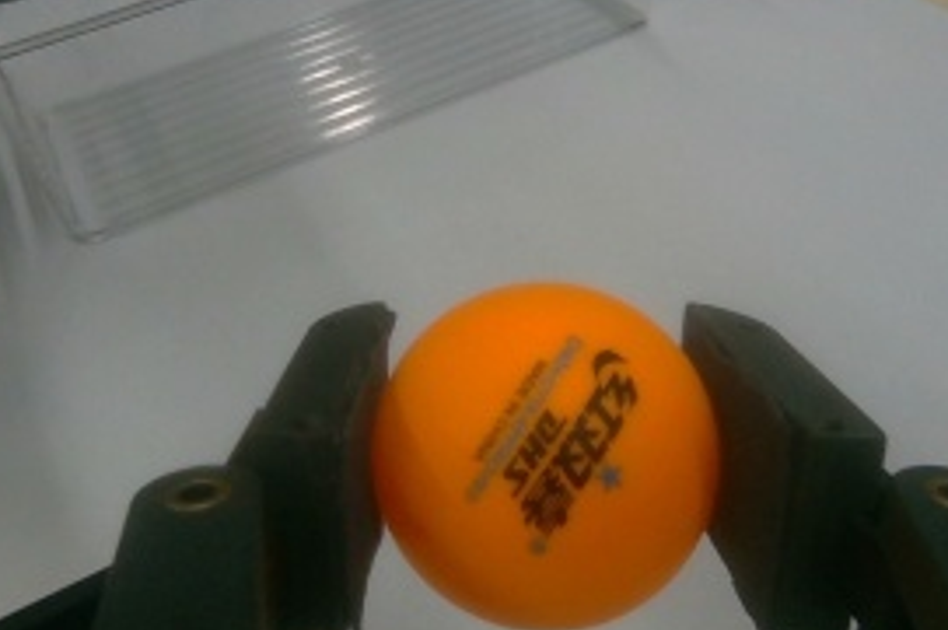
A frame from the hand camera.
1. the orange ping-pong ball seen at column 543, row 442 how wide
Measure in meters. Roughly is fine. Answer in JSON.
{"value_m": 0.04}
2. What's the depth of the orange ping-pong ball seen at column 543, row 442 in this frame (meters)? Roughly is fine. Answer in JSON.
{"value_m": 0.07}
